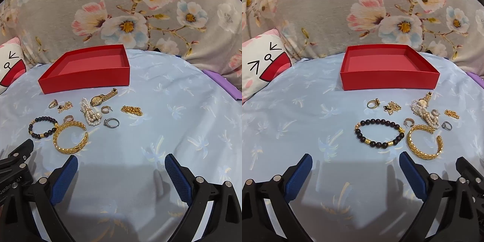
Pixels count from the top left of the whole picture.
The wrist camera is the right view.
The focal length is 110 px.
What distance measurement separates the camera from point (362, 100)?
23.0 centimetres

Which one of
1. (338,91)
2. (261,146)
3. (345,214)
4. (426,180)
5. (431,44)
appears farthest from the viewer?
(431,44)

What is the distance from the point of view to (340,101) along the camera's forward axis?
0.23 m

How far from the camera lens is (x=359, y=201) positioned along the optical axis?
4.02 inches

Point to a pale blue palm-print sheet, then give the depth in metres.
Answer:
[280,115], 0.209 metres

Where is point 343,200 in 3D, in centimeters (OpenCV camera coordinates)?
(-2.1, 8.8, 10.4)

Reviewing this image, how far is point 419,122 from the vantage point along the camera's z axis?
18.2cm

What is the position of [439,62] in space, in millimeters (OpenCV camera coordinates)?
(343, -257, 373)

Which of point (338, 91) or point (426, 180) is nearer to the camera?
point (426, 180)

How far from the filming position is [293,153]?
14.5 centimetres

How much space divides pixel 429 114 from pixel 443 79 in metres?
0.24

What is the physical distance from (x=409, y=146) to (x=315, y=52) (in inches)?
24.23

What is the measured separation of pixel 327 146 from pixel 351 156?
39mm

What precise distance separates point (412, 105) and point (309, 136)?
0.636 feet

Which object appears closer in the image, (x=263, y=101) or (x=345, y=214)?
(x=345, y=214)

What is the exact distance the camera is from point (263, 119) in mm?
203

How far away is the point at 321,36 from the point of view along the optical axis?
422 mm

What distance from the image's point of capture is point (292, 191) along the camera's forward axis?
0.06m
